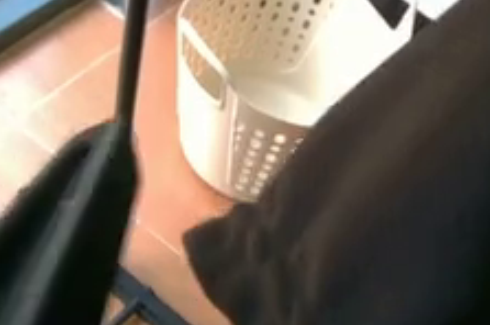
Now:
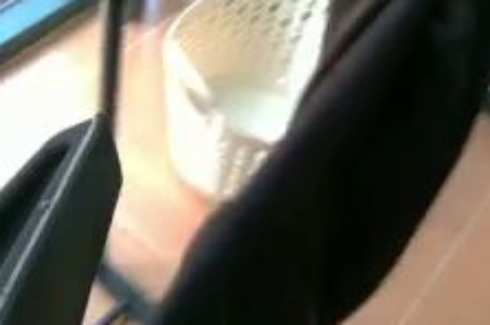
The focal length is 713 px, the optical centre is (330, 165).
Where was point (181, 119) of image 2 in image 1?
[191, 106]
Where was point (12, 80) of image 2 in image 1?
[8, 73]
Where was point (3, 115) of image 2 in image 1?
[0, 109]
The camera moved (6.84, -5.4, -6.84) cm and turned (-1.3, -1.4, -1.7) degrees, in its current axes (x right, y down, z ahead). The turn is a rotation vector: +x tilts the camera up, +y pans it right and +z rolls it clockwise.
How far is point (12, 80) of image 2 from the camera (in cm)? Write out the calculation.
Match in image 1: (8, 73)
Lens distortion: small
Without the rotation = (8, 73) rotated by (1.3, 1.4, 1.7) degrees = (31, 48)
Disparity in y = 48 - 80 = -32 px
Pixels from centre = 48 - 165 = -117 px
Depth = (focal length * move down - pixels from centre * move ahead) / disparity = (713 * (-5.4) - (-117) * (-6.84)) / (-32) = (-3850.2 - 800.28) / (-32) = -4650.48 / (-32) = 145.3 cm
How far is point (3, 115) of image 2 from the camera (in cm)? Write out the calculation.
Match in image 1: (0, 109)
Lens distortion: small
Without the rotation = (0, 109) rotated by (1.3, 1.4, 1.7) degrees = (22, 84)
Disparity in y = 84 - 115 = -31 px
Pixels from centre = 84 - 165 = -81 px
Depth = (focal length * move down - pixels from centre * move ahead) / disparity = (713 * (-5.4) - (-81) * (-6.84)) / (-31) = (-3850.2 - 554.04) / (-31) = -4404.24 / (-31) = 142.1 cm
